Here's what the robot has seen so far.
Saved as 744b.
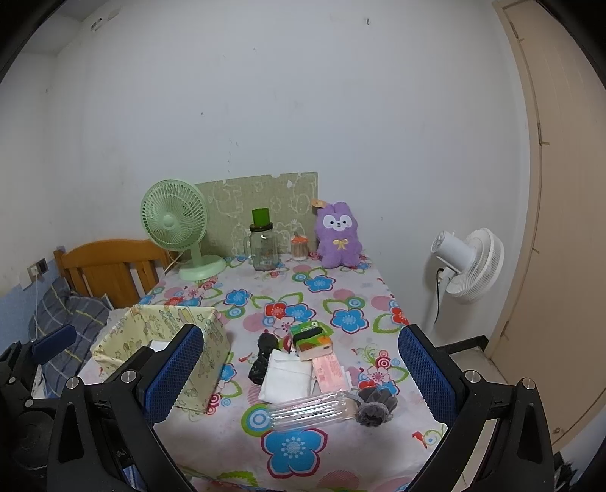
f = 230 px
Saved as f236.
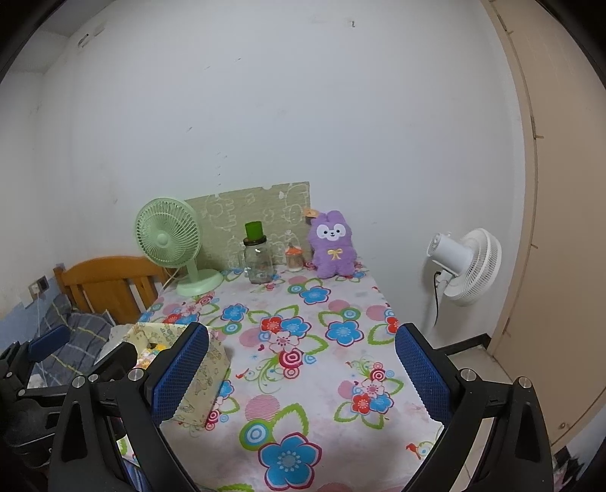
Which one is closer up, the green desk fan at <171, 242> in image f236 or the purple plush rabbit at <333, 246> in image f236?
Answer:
The green desk fan, it seems.
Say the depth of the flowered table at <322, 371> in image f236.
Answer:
About 14.9 inches.
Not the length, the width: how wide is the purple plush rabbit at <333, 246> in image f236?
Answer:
About 4.9 inches, judging by the image.
